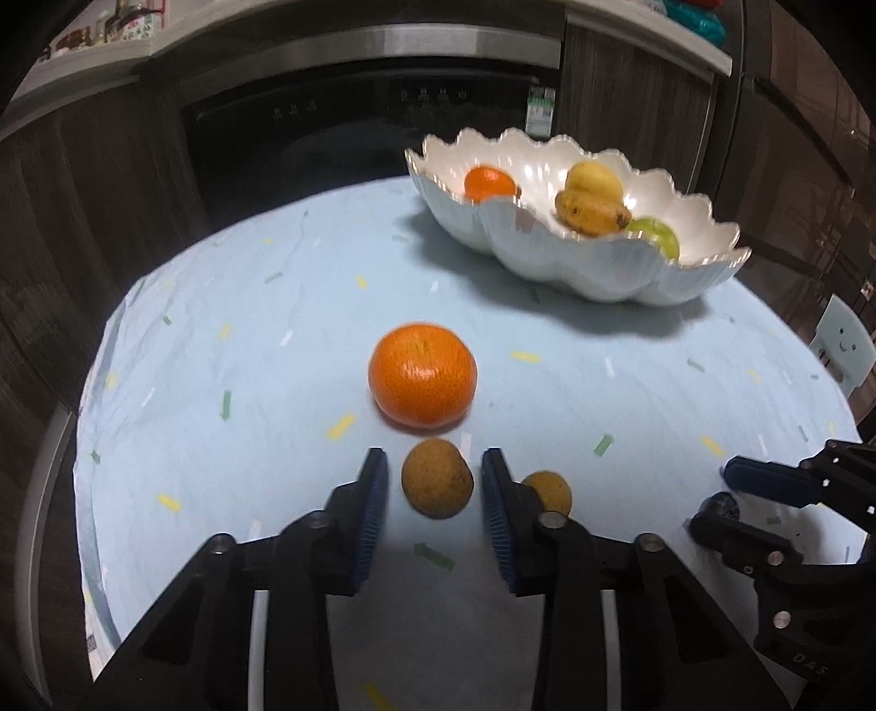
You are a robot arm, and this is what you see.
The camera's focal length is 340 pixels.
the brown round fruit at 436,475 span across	2.4 cm
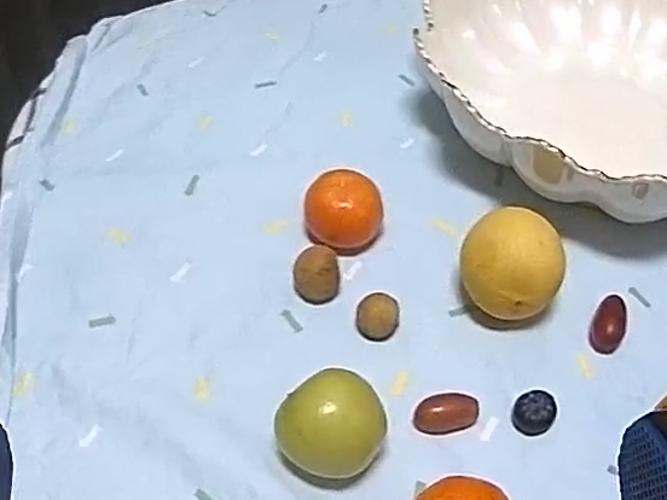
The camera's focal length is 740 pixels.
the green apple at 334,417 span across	4.6 cm
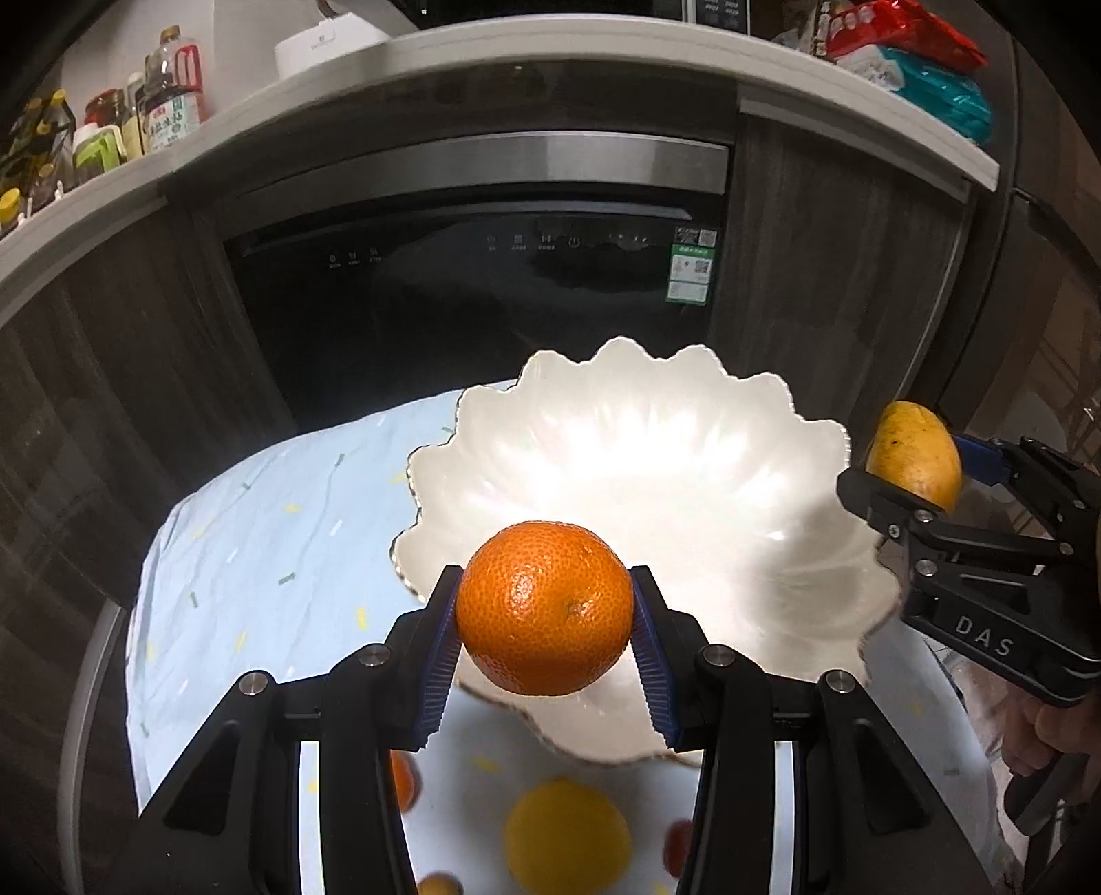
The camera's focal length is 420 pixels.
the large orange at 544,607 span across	4.3 cm
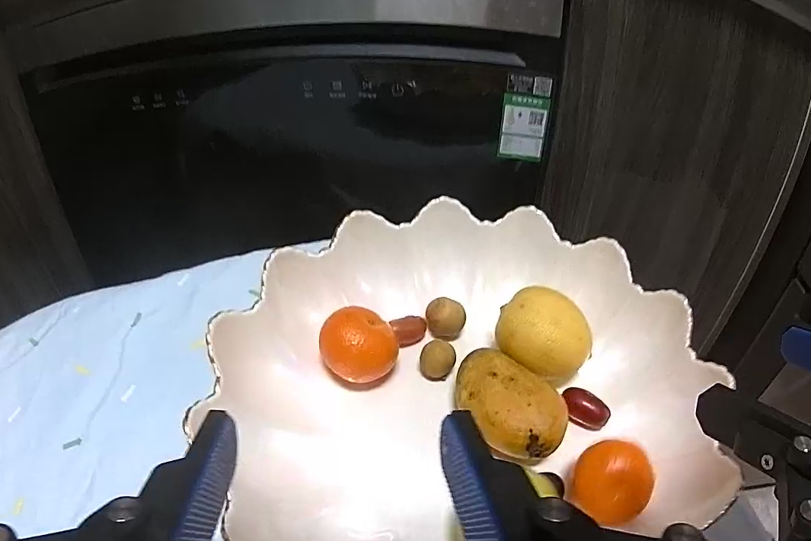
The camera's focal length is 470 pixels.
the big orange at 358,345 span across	4.6 cm
